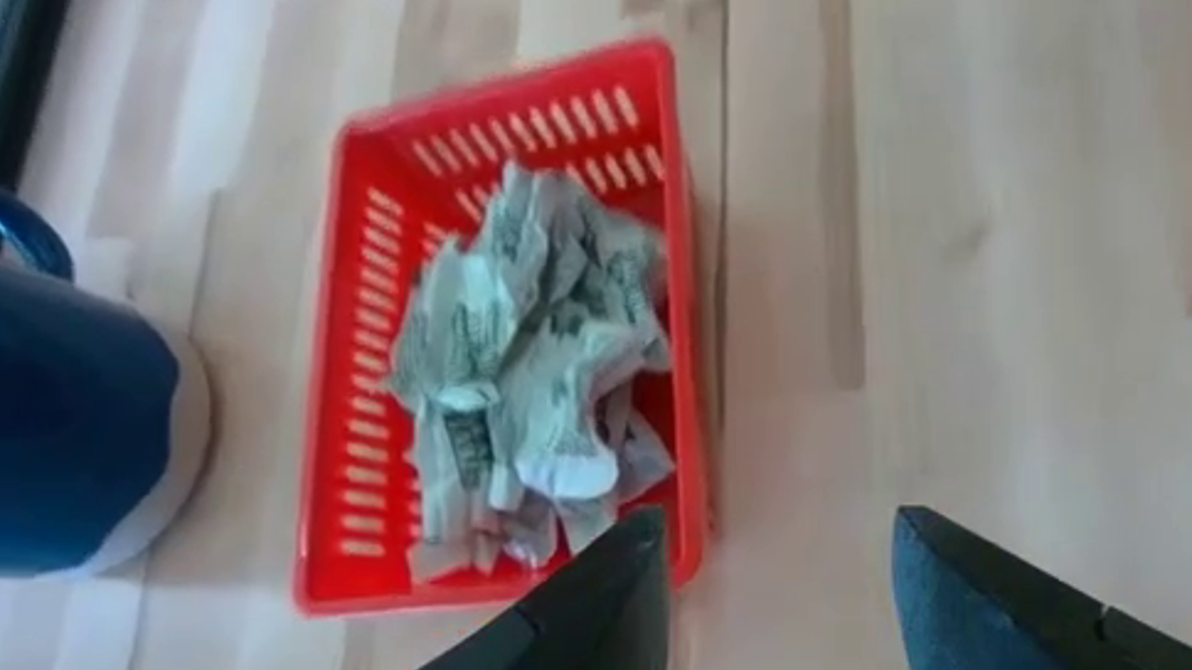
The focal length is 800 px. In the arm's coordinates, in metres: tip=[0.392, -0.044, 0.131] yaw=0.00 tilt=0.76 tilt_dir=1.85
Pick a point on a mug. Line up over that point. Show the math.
Mug: pixel (60, 385)
Spot straight below the gripper: (864, 627)
Offset right in the image ≈ -0.241 m
Offset up in the image ≈ 0.074 m
Image right, in the arm's axes = (cos(yaw), sin(yaw)) = (cos(0.00), sin(0.00)) = (1.000, 0.000)
Image up, in the arm's axes = (-sin(yaw), cos(yaw)) = (0.000, 1.000)
Move = offset right × image right + offset up × image up = -0.241 × (1.000, 0.000) + 0.074 × (0.000, 1.000) = (-0.241, 0.074) m
Goal = tip + move = (0.392, -0.044) + (-0.241, 0.074) = (0.151, 0.030) m
Length of the move = √((-0.241)² + 0.074²) = 0.252 m
Lined up to begin with (within 0.02 m)? 0.252 ≥ 0.02, so no
